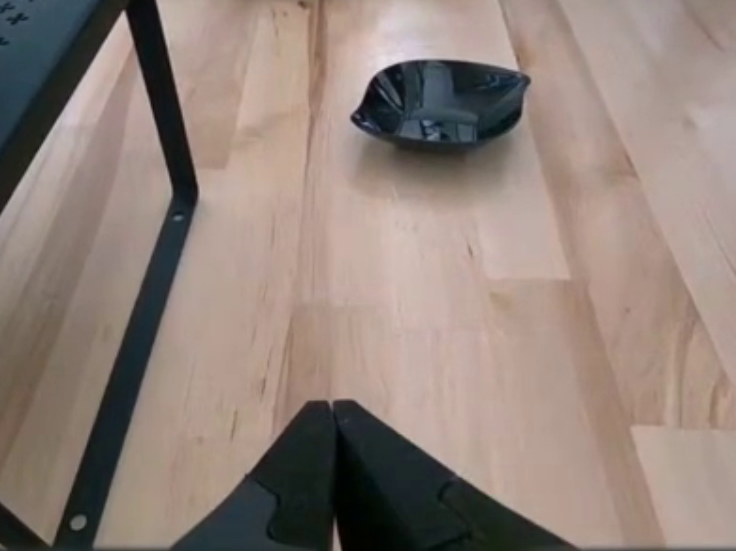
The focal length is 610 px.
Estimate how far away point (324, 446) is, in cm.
8.4
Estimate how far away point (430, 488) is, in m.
0.070
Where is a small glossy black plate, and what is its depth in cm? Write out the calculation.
Location: (439, 104)
Edges: (360, 105), (522, 105)
Size in the image = 522 - 360 = 162 px
Physical size: about 9.3 cm
Distance = focal length * physical size / size in the image = 610 * 9.3 / 162 = 35.0 cm
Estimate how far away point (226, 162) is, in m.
0.369
